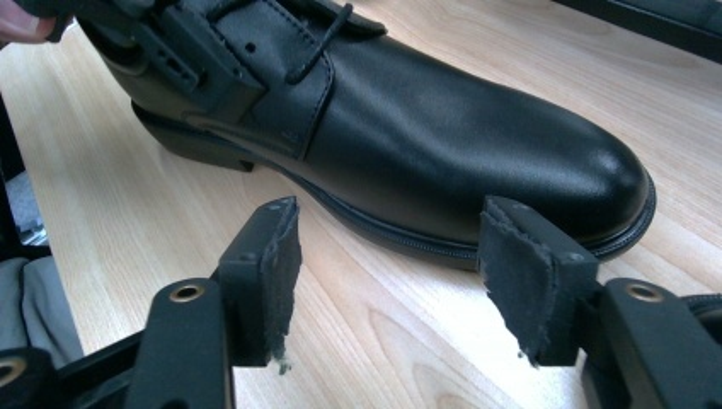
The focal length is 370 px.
**The surface at column 322, row 205 — depth? No need to be exact. Tell me briefly.**
Close to 7 in.

**The surface at column 45, row 316 — depth? No need to be exact. Tell me briefly.**
9 in, roughly.

**Give me the range from the camera to the surface at column 104, row 82. No need to be exact. Tell me briefly.**
Approximately 12 in.

**Give me the range from the camera to the surface at column 288, row 179. No need to be exact. Tell me briefly.**
It's about 9 in away.

**Give the depth of the surface at column 339, row 101 relative to the camera. No need to be exact. Tell me briefly.**
Estimated at 6 in.

**farther from camera: the surface at column 198, row 256 or the surface at column 457, row 263? Tell me briefly.**
The surface at column 198, row 256, it's more distant.

